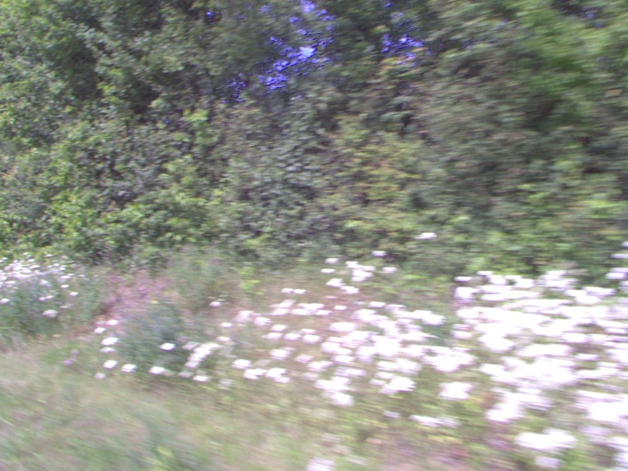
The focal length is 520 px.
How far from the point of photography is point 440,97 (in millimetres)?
5881

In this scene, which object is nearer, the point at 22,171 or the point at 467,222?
the point at 467,222

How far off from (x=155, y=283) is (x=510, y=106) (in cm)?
595

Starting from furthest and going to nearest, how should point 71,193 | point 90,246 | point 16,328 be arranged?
1. point 71,193
2. point 90,246
3. point 16,328

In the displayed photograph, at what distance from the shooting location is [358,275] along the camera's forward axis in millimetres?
5262

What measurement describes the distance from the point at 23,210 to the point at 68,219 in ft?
4.03

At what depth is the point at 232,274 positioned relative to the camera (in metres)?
7.48

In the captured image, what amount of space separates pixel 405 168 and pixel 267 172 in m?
2.16

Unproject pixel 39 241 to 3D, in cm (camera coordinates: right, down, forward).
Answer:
(-592, 12, 1156)

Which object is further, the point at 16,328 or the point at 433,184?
the point at 16,328

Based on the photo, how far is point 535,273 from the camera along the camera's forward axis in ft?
17.2

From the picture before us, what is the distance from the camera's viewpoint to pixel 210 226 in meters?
8.51

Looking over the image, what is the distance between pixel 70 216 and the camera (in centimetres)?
1023

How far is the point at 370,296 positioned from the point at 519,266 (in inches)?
65.9

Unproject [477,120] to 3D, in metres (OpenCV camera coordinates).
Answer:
(1.78, -1.20, 5.62)

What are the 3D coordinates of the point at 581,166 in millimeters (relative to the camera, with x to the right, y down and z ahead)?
(2569, -636, 4939)

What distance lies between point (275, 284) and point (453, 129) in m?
2.82

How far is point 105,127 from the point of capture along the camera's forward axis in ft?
34.0

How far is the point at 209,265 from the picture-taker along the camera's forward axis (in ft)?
25.7

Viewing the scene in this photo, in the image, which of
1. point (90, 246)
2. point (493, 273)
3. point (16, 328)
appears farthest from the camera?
point (90, 246)

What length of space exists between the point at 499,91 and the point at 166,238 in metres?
5.95

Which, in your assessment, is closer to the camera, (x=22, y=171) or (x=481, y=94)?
(x=481, y=94)

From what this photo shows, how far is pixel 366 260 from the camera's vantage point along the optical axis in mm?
6621
